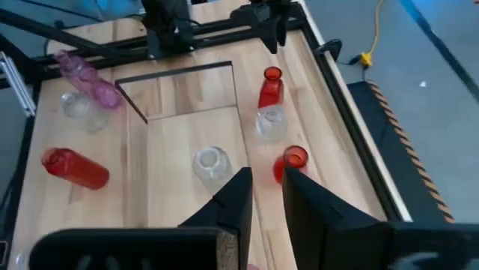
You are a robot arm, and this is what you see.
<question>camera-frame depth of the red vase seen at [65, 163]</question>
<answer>Approx. 418mm</answer>
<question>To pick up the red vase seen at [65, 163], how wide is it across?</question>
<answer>Approx. 51mm</answer>
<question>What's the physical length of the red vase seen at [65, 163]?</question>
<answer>Approx. 129mm</answer>
